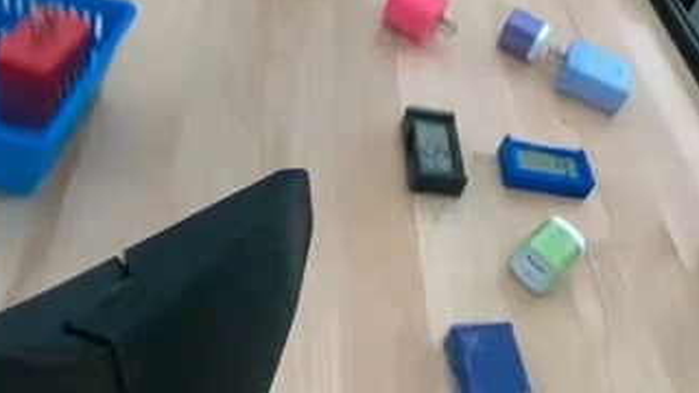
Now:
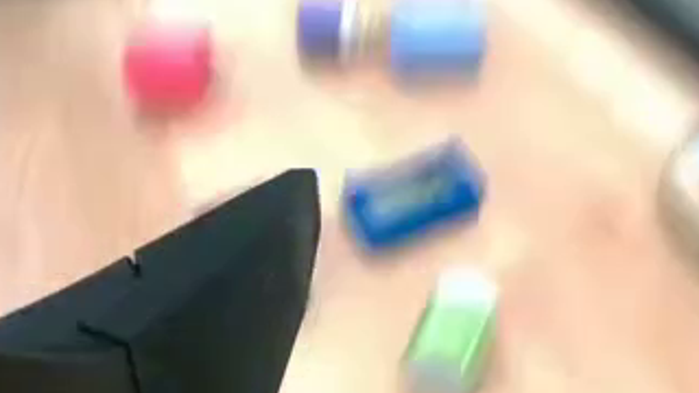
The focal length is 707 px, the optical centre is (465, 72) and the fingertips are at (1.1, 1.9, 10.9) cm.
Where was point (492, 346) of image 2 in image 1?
[566, 276]
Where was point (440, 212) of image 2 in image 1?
[556, 189]
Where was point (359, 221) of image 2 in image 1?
[502, 167]
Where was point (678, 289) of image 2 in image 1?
out of view
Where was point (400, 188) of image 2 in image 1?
[537, 158]
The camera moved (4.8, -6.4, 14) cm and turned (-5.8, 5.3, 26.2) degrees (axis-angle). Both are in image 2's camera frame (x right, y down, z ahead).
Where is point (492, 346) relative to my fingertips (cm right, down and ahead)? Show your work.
Match in image 1: (566, 276)
Lens distortion: small
Corrected for the turn = (566, 276) rotated by (5.8, -5.3, -26.2) degrees = (562, 152)
Disparity in y = 152 − 346 = -194 px
Pixels from centre = 152 − 72 = 80 px
Depth = (focal length × move down − pixels from centre × move ahead) ÷ disparity = (707 × (-6.4) − 80 × 14) ÷ (-194) = (-4524.8 − 1120) ÷ (-194) = -5644.8 ÷ (-194) = 29.1 cm
Right of the camera = (x − centre x) × depth ÷ focal length = (492 − 465) × 29.1 ÷ 707 = 1.1 cm
Down from the camera = (y − centre y) × depth ÷ focal length = (346 − 72) × 29.1 ÷ 707 = 11.3 cm
From the fingertips = (right, down, depth) − fingertips = (1.1, 11.3, 29.1) − (1.1, 1.9, 10.9) = (0.0, 9.4, 18.2) cm
Is that point where the fingertips would close? no
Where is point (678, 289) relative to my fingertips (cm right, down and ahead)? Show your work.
Match in image 1: out of view, so can't triangulate
Estimated depth ≈ 31.8 cm
Right of the camera = (x − centre x) × depth ÷ focal length = (678 − 465) × 31.8 ÷ 707 = 9.6 cm
Down from the camera = (y − centre y) × depth ÷ focal length = (289 − 72) × 31.8 ÷ 707 = 9.8 cm
From the fingertips = (right, down, depth) − fingertips = (9.6, 9.8, 31.8) − (1.1, 1.9, 10.9) = (8.5, 7.9, 20.9) cm
Is that point where the fingertips would close? no
